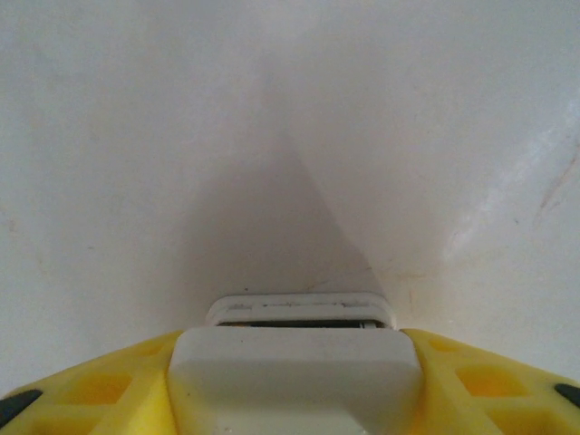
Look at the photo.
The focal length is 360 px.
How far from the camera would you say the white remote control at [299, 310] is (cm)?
Around 9.6 cm.

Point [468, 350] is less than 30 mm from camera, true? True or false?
False.

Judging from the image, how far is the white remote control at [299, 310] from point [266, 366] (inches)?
Around 1.2 in.

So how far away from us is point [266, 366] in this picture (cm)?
Around 6.8 cm.

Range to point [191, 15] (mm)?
Around 78 mm.

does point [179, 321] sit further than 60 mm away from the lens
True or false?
True.

